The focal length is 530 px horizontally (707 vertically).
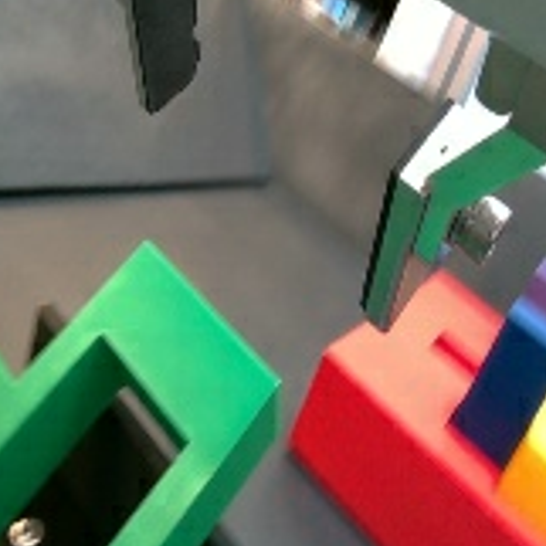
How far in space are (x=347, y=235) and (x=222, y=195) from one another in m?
0.154

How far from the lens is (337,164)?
60.8 cm

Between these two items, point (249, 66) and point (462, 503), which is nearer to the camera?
point (462, 503)

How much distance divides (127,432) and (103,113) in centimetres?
29.4

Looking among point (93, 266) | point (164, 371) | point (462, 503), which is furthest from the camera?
point (93, 266)

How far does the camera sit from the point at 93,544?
0.192 metres

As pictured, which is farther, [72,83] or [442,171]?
[72,83]

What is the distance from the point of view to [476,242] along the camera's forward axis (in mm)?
111

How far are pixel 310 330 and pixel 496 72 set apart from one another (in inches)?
13.05

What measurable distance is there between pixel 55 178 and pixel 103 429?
0.749ft

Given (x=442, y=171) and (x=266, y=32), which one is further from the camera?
(x=266, y=32)

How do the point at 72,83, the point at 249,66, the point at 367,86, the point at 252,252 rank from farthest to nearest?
the point at 249,66, the point at 367,86, the point at 252,252, the point at 72,83

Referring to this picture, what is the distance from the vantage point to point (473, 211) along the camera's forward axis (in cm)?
11.0

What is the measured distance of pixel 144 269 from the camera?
0.573 feet

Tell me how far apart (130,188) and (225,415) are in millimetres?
331

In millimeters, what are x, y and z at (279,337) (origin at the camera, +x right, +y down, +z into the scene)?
(5, 36, 390)

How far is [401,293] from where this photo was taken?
0.125m

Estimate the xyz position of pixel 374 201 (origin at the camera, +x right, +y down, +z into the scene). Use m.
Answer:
(0.111, -0.059, 0.591)

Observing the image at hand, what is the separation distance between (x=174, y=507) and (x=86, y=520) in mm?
76

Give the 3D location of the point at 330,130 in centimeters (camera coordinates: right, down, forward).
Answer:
(6.5, -12.2, 61.1)

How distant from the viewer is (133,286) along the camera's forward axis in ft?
0.563

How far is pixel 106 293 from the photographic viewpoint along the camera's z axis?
0.171m

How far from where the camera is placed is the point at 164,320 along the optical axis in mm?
166
